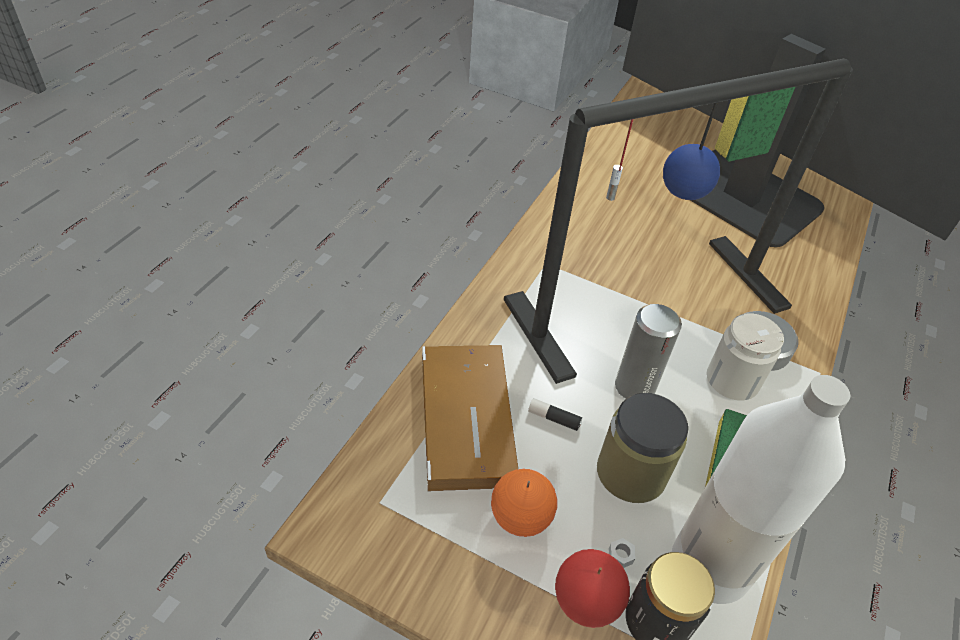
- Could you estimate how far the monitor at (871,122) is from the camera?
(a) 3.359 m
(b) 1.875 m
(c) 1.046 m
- c
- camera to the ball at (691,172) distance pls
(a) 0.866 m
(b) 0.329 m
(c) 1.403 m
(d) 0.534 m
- a
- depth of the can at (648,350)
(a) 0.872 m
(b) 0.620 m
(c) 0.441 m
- a
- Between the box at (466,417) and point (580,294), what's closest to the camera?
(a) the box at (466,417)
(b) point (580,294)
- a
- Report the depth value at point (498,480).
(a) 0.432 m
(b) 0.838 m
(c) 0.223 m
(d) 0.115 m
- b
